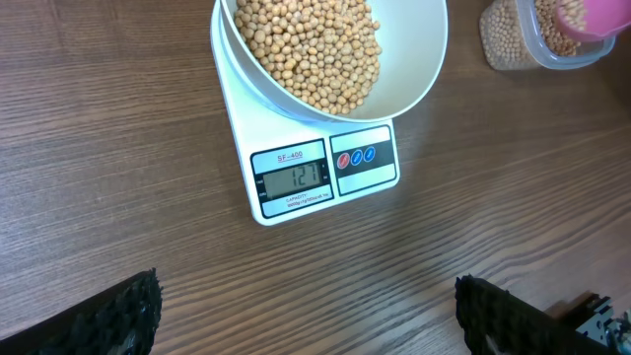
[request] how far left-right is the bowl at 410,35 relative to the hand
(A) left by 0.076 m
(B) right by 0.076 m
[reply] B
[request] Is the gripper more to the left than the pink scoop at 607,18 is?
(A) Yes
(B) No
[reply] A
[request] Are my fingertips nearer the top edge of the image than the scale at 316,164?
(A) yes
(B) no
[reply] B
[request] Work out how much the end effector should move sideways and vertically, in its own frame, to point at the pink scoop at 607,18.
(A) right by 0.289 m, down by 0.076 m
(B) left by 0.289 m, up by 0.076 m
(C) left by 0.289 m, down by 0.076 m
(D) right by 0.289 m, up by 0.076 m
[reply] D
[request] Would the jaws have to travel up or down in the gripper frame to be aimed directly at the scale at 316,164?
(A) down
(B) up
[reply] A
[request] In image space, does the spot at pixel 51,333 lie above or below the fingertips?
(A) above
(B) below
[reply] B
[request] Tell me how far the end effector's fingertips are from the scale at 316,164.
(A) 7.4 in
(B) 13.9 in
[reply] A
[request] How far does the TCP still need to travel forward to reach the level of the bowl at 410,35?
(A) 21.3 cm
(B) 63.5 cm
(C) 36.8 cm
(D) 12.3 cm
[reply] A
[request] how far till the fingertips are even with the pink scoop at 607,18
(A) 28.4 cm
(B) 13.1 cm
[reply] A
